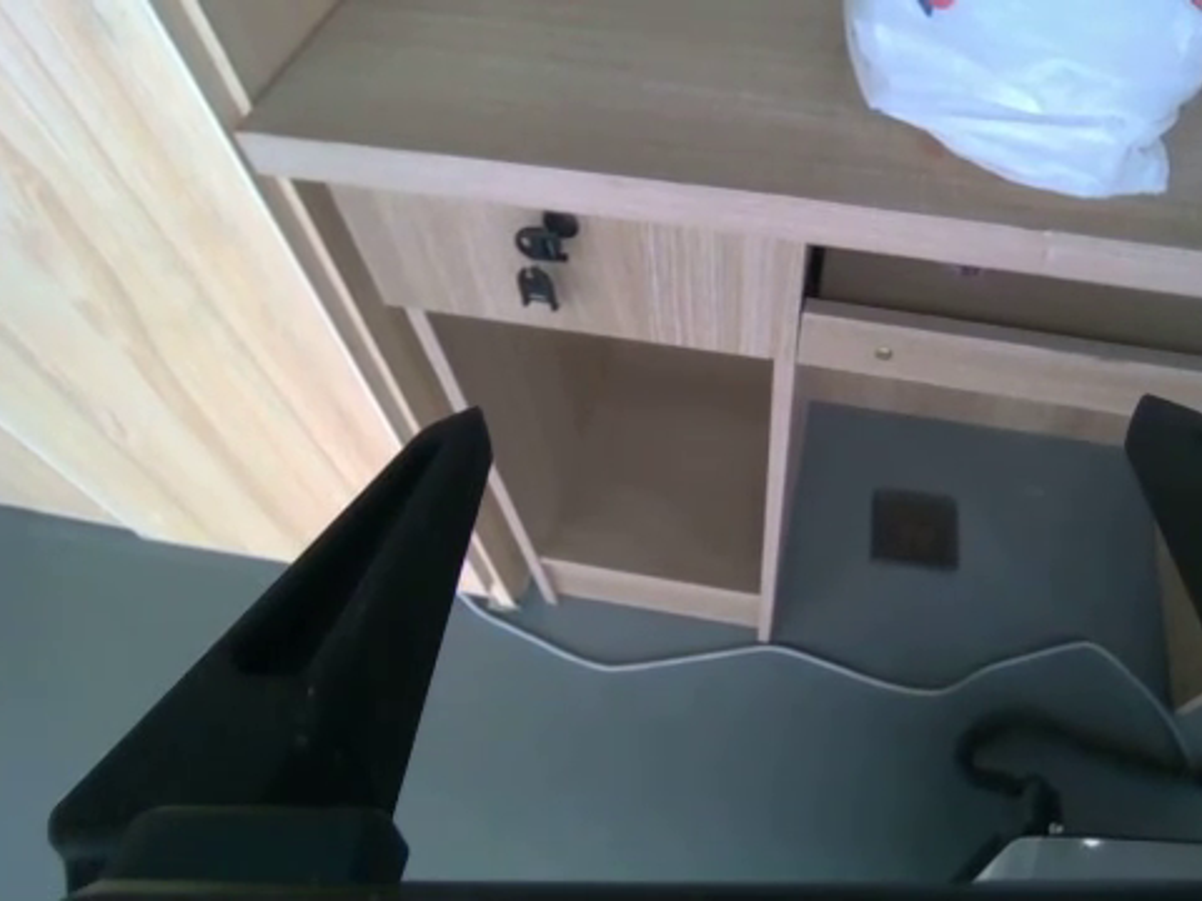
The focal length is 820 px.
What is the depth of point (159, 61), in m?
0.40
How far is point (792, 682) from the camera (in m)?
0.93
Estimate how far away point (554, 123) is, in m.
0.42
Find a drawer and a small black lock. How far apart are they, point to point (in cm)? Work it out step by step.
Drawer: pixel (692, 289), depth ≈ 47.3 cm
Small black lock: pixel (537, 289), depth ≈ 46.8 cm
Gap across the image ≈ 8.8 cm
Depth gap = 47.3 - 46.8 = 0.5 cm
Distance = √(gap across the image² + depth gap²) = √(8.8² + 0.5²) = 8.8 cm
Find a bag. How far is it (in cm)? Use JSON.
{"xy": [1047, 86], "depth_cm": 34.8}
